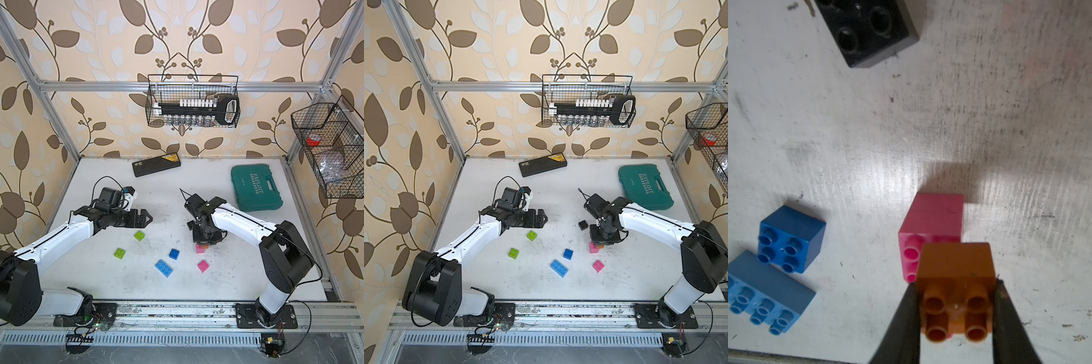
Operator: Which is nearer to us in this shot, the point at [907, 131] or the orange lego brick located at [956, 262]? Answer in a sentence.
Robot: Out of the point at [907, 131] and the orange lego brick located at [956, 262], closest to the camera is the orange lego brick located at [956, 262].
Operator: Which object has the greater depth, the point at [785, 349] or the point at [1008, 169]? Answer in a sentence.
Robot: Of the two, the point at [785, 349] and the point at [1008, 169], the farther is the point at [785, 349].
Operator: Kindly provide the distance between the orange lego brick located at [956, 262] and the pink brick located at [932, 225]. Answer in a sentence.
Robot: A straight line from the orange lego brick located at [956, 262] to the pink brick located at [932, 225] would be 0.9 inches long.
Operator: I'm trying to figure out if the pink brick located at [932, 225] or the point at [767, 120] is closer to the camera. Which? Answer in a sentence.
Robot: In this photo, of the pink brick located at [932, 225] and the point at [767, 120], the one closer to the camera is the pink brick located at [932, 225].
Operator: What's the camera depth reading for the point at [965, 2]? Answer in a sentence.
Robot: From the look of it, the point at [965, 2] is 3.8 inches from the camera.
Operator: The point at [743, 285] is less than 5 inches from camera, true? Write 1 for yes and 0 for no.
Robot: 0
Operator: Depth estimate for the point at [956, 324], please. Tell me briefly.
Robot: The depth of the point at [956, 324] is 3.7 inches.
